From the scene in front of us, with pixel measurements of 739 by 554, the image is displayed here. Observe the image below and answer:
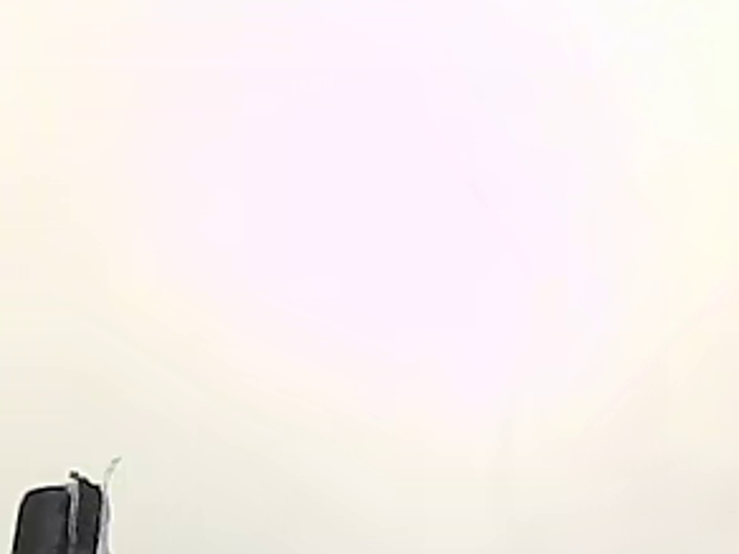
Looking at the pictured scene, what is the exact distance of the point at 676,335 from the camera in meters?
0.280

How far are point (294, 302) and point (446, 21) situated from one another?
0.191 feet

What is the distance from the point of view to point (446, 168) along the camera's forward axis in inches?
11.26

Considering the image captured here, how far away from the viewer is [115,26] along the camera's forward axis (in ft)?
0.943

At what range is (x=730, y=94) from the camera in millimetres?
299

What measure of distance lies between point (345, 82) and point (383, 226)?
0.086 feet

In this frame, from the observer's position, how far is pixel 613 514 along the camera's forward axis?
26.7 cm

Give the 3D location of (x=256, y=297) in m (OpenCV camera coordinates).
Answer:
(-0.018, 0.003, 0.273)

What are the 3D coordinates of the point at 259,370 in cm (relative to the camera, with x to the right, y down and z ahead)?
(-1.7, 1.4, 26.9)

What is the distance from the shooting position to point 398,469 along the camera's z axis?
0.266 metres

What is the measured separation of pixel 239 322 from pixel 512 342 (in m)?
0.043

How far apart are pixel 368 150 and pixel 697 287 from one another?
2.31 inches

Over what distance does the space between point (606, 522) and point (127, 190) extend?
0.092 meters

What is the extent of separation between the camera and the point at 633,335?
0.279 meters

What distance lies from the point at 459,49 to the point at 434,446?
70mm

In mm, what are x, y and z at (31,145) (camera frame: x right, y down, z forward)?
(-54, -21, 278)

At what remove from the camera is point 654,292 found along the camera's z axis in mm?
283

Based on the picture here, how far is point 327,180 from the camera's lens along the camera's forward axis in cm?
28.2
